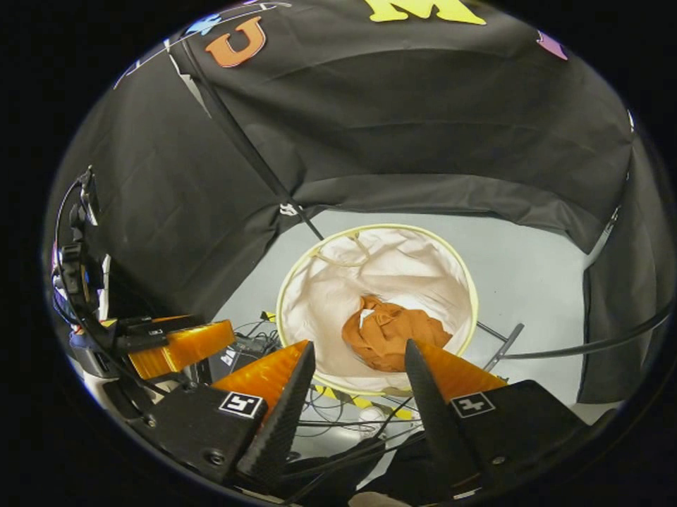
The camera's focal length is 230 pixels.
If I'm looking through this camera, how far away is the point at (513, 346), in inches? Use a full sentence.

From where the picture was taken, the point at (513, 346) is about 22.5 in away.

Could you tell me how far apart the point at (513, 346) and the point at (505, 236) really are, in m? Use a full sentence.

Between the point at (513, 346) and the point at (505, 236), the distance is 0.570 m.

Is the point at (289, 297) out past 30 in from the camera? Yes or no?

no

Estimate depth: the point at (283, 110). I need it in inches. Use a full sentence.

The point at (283, 110) appears at a camera distance of 28.4 in.

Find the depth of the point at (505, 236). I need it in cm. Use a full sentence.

Relative to the camera, the point at (505, 236) sits at a depth of 83.2 cm.

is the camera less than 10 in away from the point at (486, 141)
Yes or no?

no

